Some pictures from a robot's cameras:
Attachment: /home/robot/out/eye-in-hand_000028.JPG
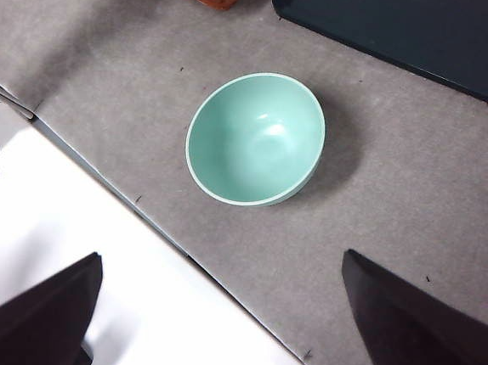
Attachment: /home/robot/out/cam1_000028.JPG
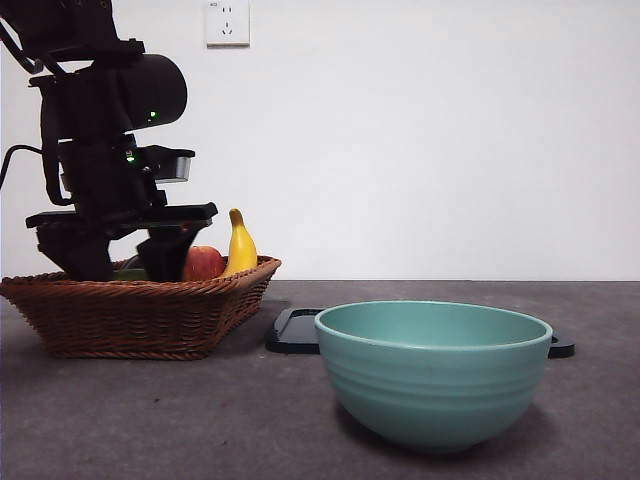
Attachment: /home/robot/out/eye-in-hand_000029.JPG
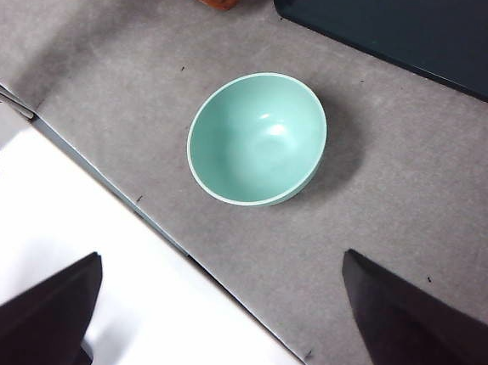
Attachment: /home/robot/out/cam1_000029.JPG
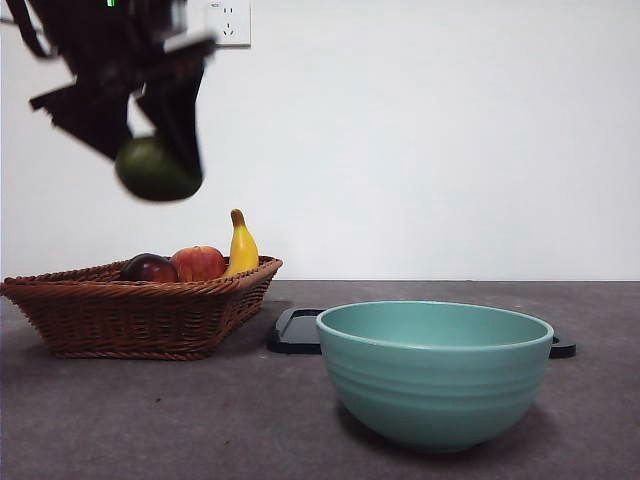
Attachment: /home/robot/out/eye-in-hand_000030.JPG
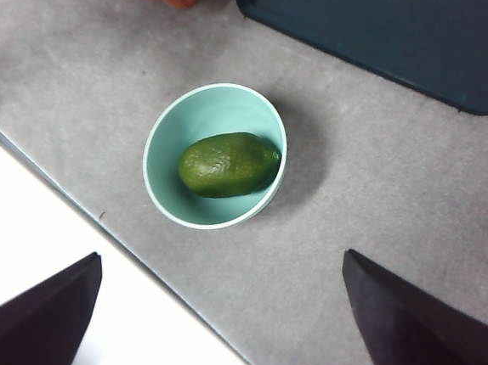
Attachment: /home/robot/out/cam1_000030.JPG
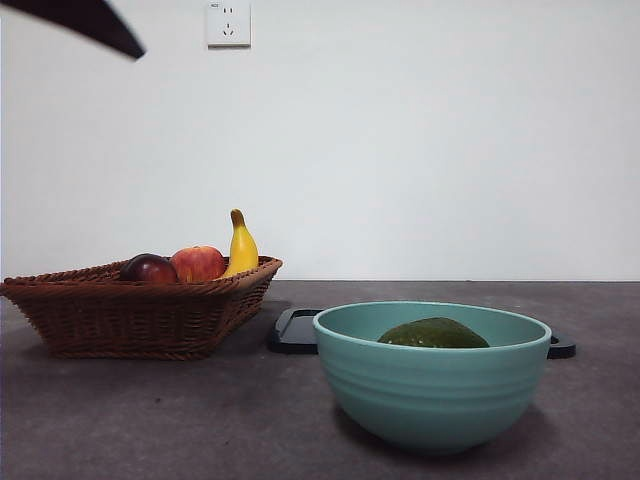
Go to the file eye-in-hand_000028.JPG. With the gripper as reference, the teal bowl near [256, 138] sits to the right.
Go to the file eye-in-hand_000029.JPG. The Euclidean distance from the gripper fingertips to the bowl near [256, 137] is 0.26 m.
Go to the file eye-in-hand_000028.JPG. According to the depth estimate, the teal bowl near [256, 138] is 0.37 m from the camera.
